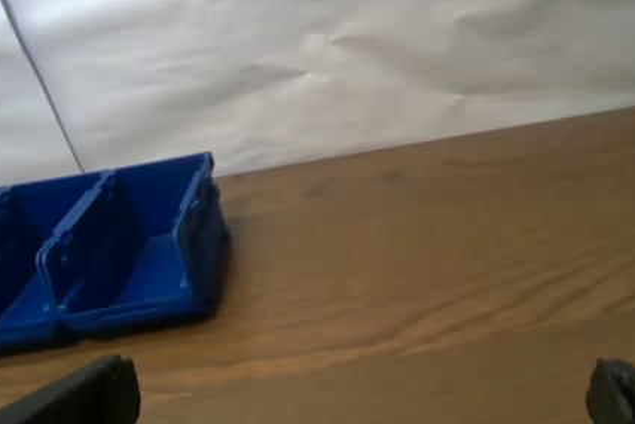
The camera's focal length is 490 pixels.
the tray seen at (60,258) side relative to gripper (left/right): Left
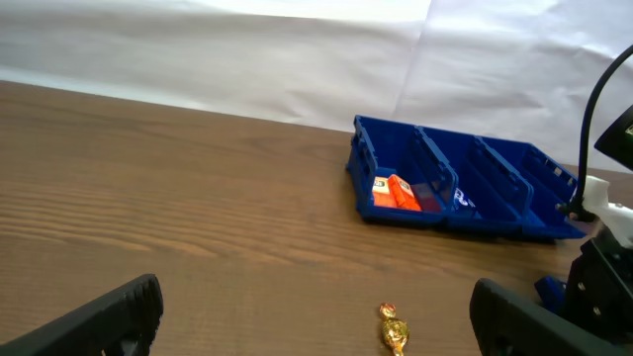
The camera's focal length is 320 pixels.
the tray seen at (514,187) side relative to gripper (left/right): Right
